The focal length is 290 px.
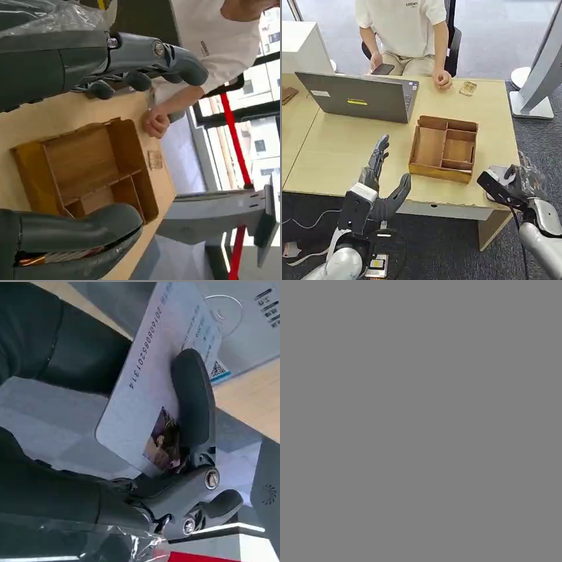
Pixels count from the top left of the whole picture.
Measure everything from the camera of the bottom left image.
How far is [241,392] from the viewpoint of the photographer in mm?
214

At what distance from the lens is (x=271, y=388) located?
205 millimetres

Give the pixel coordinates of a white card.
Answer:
[155,388]

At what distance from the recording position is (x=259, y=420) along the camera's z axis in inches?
9.68

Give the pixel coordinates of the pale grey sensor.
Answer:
(254, 308)

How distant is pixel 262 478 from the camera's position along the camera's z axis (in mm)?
1270

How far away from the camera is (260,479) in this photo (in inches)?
50.37
